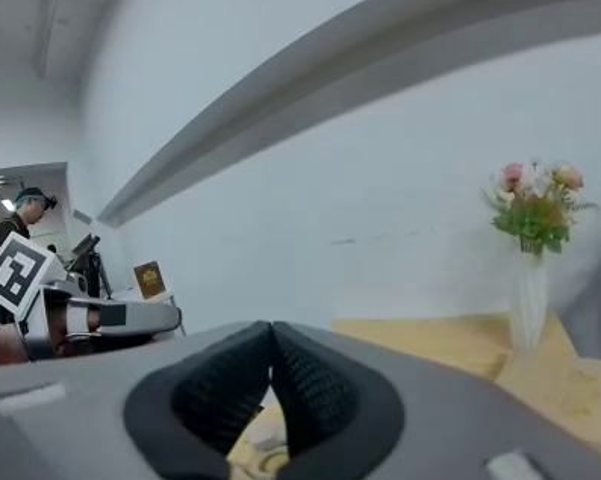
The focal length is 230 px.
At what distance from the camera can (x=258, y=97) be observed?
0.64 m

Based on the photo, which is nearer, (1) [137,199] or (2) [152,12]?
(2) [152,12]

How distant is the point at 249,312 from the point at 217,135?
2.554 ft

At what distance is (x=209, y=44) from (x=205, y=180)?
0.56 m

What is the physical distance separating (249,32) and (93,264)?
7.892ft

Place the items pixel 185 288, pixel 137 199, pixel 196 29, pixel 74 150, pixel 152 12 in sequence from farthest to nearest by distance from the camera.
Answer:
pixel 74 150 > pixel 137 199 > pixel 185 288 > pixel 152 12 > pixel 196 29

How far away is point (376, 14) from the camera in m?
0.36

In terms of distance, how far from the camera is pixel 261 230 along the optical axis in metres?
0.83

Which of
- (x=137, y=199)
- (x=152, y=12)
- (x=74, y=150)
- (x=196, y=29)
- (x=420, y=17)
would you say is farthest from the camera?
(x=74, y=150)

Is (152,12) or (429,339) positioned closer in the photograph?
(429,339)

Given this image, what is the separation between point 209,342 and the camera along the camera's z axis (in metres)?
0.09

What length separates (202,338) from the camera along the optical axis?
0.293 feet

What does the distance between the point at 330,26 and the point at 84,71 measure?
9.399 feet

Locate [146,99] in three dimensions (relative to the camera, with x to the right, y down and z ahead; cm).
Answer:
(-69.6, -63.1, 76.9)

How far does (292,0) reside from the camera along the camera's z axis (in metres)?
0.37

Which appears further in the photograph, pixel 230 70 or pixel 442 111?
pixel 230 70

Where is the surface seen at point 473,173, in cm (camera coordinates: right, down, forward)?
(40.6, -14.2, 45.8)

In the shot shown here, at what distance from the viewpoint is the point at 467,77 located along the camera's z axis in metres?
0.39

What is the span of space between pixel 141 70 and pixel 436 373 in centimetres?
135.3

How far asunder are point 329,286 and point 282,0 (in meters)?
0.82

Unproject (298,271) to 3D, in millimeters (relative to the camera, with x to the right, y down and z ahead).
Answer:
(-4, 110, 786)

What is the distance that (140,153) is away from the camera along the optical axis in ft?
2.92

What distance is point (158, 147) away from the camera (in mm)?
787
